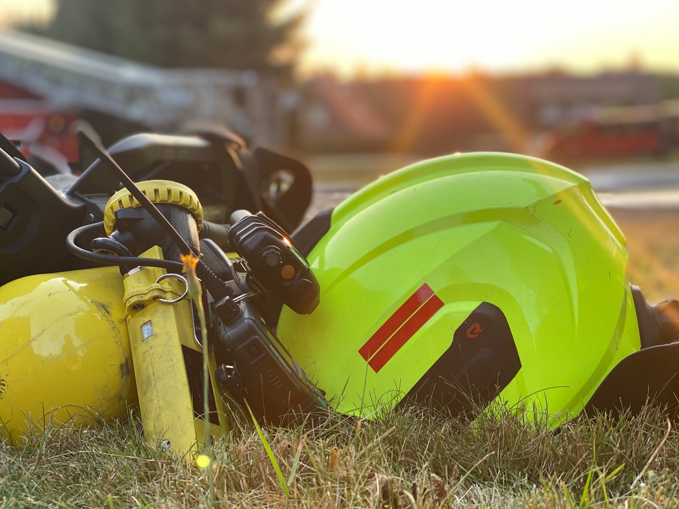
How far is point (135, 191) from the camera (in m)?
0.610
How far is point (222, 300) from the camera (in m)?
0.635
